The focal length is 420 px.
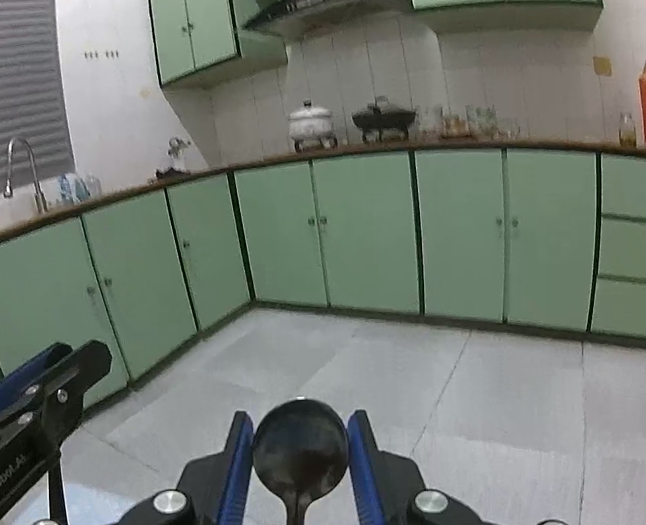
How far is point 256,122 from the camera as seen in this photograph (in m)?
2.512

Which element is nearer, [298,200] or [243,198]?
[298,200]

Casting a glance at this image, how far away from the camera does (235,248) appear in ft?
6.930

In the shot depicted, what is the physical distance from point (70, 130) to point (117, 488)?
67.70 inches

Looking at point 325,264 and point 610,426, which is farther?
point 325,264

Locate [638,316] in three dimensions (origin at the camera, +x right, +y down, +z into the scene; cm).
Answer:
(123.2, 15.4, 127.1)

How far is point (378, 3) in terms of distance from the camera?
5.549ft

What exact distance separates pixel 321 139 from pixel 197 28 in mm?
974

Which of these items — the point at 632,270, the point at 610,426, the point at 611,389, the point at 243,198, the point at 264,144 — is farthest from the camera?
the point at 264,144

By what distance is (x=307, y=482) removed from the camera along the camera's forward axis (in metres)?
0.103

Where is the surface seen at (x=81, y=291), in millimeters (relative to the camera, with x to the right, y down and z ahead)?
(-873, 82, 1330)

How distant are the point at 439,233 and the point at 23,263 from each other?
154.9cm

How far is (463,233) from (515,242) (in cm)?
21.2

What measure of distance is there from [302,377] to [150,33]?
2208 millimetres

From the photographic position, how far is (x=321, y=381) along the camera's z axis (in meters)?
1.458

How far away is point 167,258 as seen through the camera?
171.0 cm

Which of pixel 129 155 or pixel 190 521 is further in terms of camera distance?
pixel 129 155

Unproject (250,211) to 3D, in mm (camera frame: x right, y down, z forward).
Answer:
(-360, -261, 2072)

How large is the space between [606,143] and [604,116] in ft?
1.668

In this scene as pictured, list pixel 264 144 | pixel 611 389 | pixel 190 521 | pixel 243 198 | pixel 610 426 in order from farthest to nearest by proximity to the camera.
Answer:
pixel 264 144
pixel 243 198
pixel 611 389
pixel 610 426
pixel 190 521

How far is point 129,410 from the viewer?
4.545ft

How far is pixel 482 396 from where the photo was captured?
1232 mm

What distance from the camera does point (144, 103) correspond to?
7.132 ft
